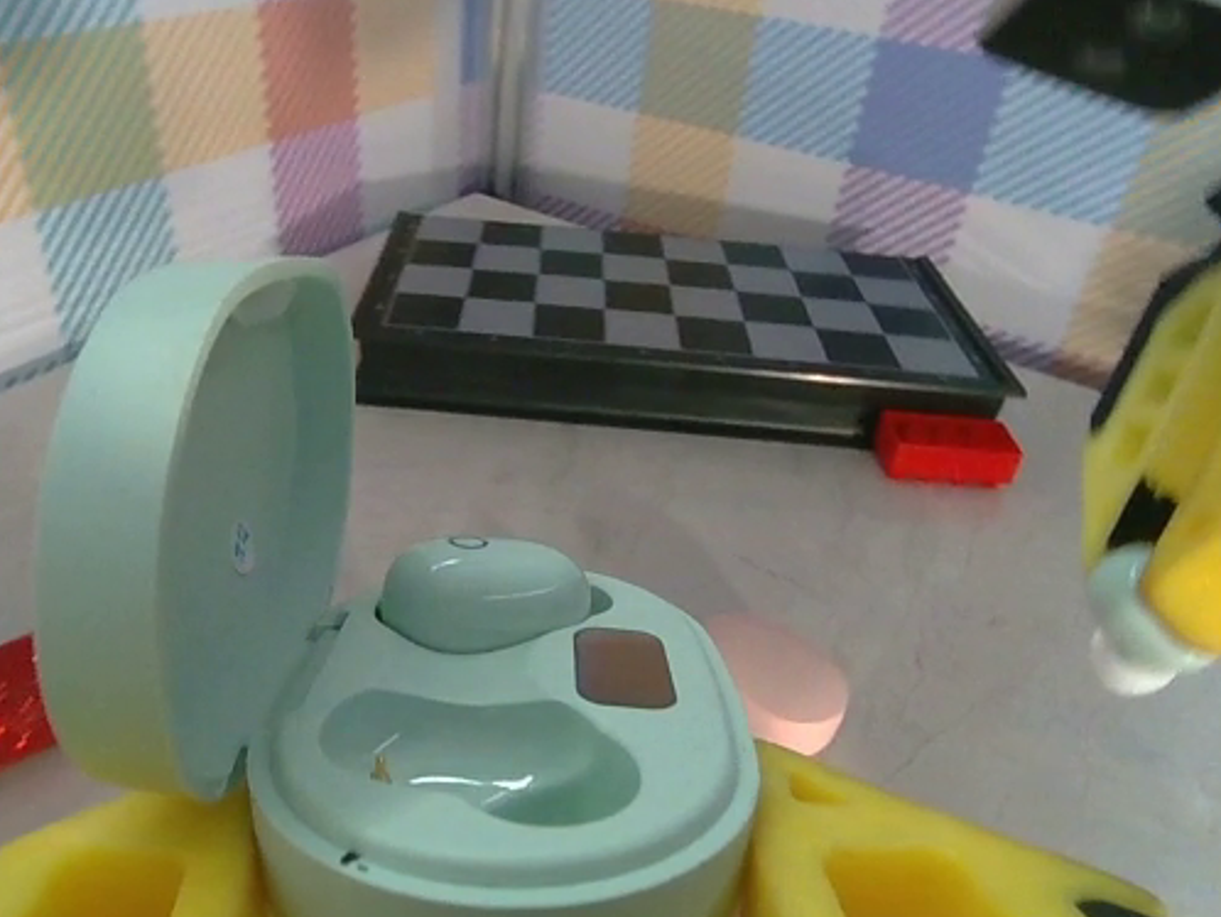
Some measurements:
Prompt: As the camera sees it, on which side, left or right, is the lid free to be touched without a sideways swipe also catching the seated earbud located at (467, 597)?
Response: left

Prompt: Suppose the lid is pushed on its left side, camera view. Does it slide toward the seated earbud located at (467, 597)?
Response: yes

